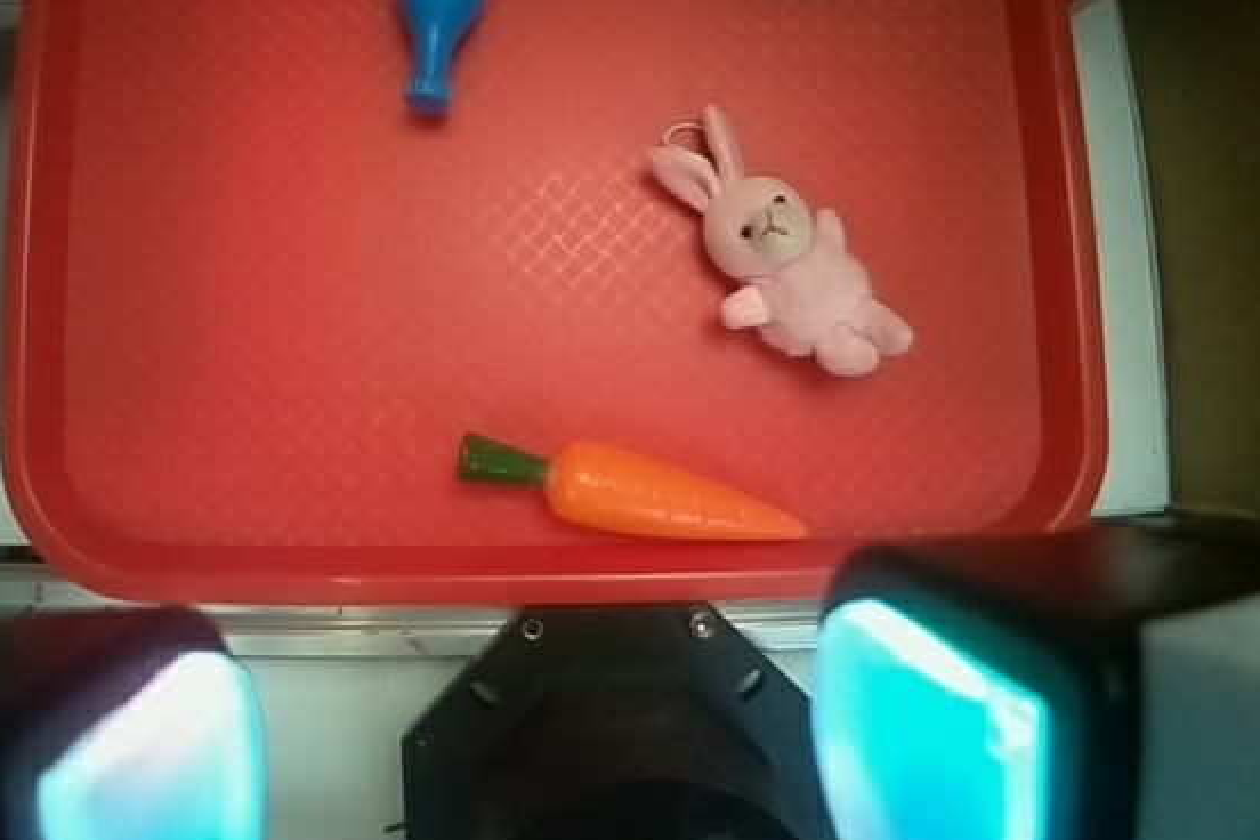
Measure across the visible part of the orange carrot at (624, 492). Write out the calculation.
Real size: about 13.1 cm
Opposite edges: (459, 456), (807, 533)
Size in the image = sqrt((807 - 459)^2 + (533 - 456)^2) = 356 px
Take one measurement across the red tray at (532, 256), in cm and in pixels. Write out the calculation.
Real size: about 42.2 cm
Opposite edges: (10, 208), (1087, 208)
Size in the image = 1087 - 10 = 1077 px
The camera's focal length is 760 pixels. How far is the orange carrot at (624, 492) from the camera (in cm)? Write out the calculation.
Depth = focal length * real size / size in the image = 760 * 13.1 / 356 = 28.0 cm
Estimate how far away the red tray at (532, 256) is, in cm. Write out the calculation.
Depth = focal length * real size / size in the image = 760 * 42.2 / 1077 = 29.8 cm
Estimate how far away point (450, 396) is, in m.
0.291
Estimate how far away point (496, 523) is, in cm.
28.7
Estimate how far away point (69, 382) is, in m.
0.291
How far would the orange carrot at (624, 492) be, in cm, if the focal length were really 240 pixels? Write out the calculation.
Depth = focal length * real size / size in the image = 240 * 13.1 / 356 = 8.8 cm
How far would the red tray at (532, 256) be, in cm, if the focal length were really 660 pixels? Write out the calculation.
Depth = focal length * real size / size in the image = 660 * 42.2 / 1077 = 25.9 cm
